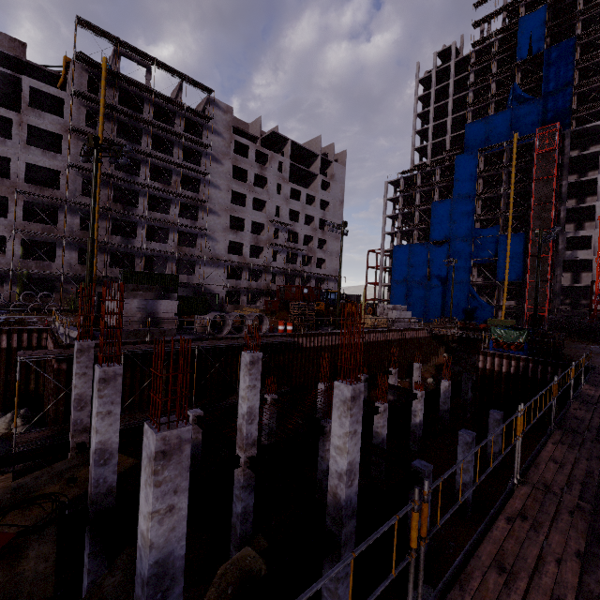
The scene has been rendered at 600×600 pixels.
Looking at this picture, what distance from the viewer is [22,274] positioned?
104 ft

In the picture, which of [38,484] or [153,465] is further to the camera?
[38,484]

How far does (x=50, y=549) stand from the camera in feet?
23.6

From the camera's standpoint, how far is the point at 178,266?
50.3 meters

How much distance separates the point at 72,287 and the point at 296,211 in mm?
38902

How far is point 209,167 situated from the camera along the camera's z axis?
1774 inches

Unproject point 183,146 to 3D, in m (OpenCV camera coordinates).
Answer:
(-15.81, -20.76, 40.62)

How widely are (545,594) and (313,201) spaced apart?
62799mm

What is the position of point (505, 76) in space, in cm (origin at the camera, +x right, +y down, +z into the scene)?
(3912, -4251, 5703)

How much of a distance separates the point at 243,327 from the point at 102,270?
23857mm

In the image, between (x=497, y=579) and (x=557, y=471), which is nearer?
(x=497, y=579)

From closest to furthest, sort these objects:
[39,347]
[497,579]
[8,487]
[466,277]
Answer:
[497,579] < [8,487] < [39,347] < [466,277]

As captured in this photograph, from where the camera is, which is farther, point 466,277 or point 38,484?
point 466,277

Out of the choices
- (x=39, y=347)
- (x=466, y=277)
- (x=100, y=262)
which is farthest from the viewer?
(x=466, y=277)

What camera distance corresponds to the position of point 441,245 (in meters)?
60.6

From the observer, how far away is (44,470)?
34.0 feet

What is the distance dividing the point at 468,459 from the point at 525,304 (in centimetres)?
4297

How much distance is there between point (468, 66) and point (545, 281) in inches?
2003

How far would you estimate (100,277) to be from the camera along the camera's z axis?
3619cm

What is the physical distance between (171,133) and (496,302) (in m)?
58.1

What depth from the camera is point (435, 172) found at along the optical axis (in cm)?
6397

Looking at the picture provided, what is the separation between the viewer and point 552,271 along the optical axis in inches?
1852

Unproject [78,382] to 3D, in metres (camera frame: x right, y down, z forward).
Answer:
(-9.05, 3.35, 12.24)
